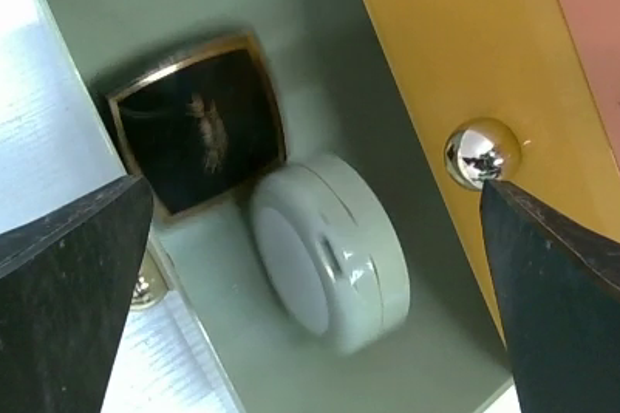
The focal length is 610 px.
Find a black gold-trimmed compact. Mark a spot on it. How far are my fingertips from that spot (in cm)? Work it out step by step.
Where the fingertips would meet: pixel (312, 191), depth: about 14.9 cm
Black gold-trimmed compact: pixel (197, 121), depth: about 23.0 cm
Ahead = object depth - fingertip depth = 23.0 - 14.9 = 8.1 cm
Right of the fingertips: about -4.7 cm
Down from the fingertips: about -1.7 cm
Distance = sqrt(ahead^2 + right^2 + down^2) = sqrt(8.1^2 + (-4.7)^2 + (-1.7)^2) = 9.5 cm
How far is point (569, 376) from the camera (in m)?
0.093
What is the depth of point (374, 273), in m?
0.215
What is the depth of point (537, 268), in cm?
10.7
